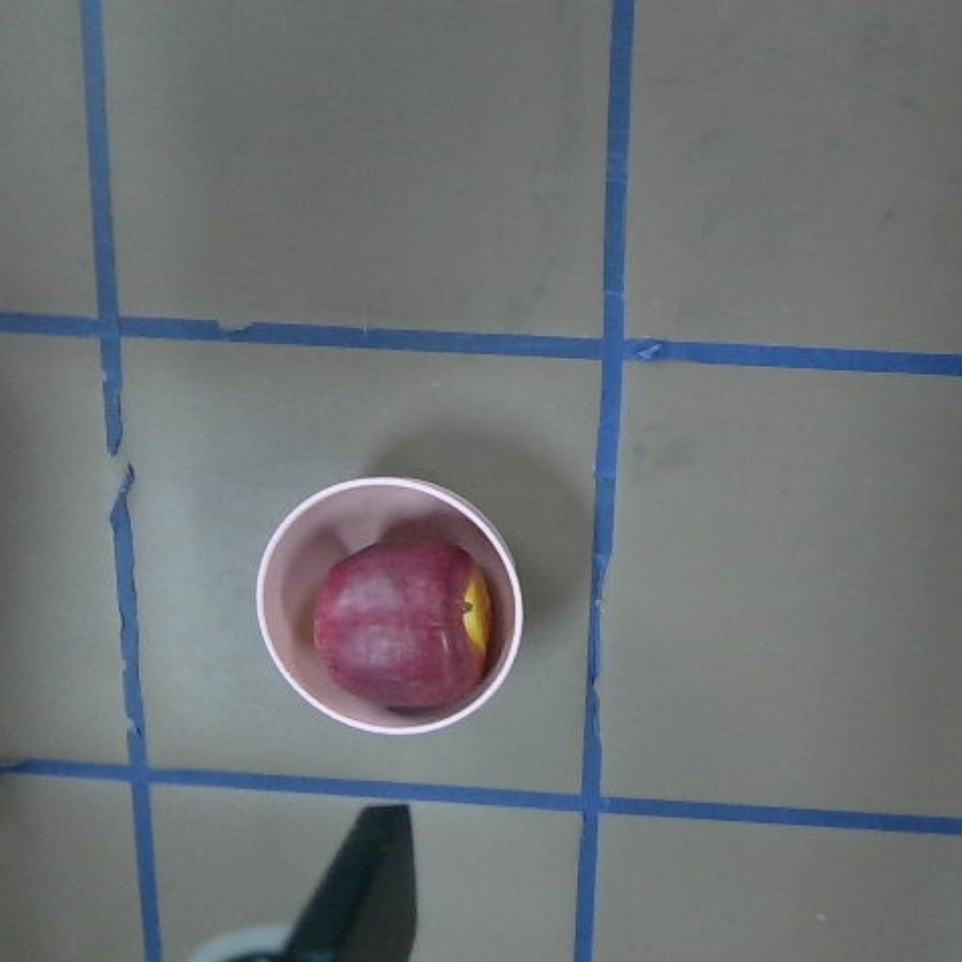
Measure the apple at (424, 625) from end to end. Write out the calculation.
Physical size: about 7.6 cm
Opposite edges: (314, 625), (490, 625)
Apparent size = 490 - 314 = 176 px
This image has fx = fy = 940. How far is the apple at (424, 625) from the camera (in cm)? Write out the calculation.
Distance from the camera = focal length * physical size / apparent size = 940 * 7.6 / 176 = 40.6 cm
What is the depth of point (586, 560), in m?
0.462
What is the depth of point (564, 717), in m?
0.480
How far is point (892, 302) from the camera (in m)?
0.428
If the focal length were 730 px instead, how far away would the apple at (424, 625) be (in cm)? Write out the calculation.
Distance from the camera = focal length * physical size / apparent size = 730 * 7.6 / 176 = 31.5 cm
